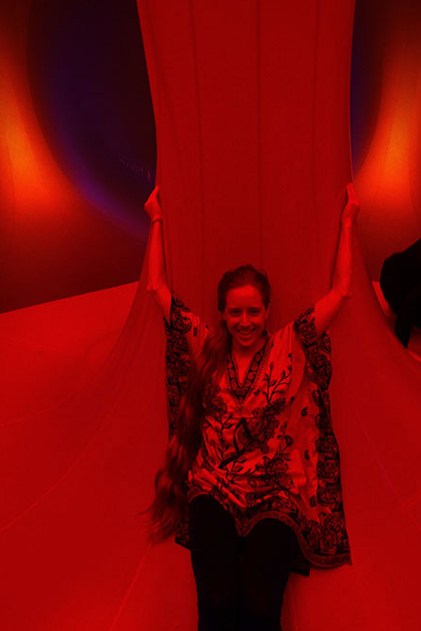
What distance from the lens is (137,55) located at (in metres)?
3.53

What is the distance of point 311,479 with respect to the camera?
43.5 inches

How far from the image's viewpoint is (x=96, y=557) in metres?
1.25

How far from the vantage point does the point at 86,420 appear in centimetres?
155

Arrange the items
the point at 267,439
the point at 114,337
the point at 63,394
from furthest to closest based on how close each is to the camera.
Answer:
the point at 114,337, the point at 63,394, the point at 267,439

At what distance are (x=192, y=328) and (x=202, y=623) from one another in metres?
0.58

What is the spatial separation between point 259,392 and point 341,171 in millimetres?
570

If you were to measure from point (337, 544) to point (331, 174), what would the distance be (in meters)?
0.83

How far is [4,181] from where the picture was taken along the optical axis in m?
3.31

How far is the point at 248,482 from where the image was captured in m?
1.04

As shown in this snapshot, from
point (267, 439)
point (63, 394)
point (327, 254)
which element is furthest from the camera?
point (63, 394)

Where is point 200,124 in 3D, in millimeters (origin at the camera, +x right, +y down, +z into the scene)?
(-19, -423, 1184)

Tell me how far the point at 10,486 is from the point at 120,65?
115 inches

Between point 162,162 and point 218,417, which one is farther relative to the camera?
point 162,162

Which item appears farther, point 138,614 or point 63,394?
point 63,394

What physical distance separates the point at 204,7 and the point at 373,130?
2.59 metres

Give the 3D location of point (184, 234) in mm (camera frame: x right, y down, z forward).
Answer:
(-59, -197, 1301)

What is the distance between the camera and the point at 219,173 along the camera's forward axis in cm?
122

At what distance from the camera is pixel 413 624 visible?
3.59ft

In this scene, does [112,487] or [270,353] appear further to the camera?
[112,487]

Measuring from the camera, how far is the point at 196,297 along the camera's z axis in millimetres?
1327

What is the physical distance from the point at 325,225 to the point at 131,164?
2.70 m

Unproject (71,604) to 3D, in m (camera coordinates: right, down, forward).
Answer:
(-0.30, 0.63, 1.19)
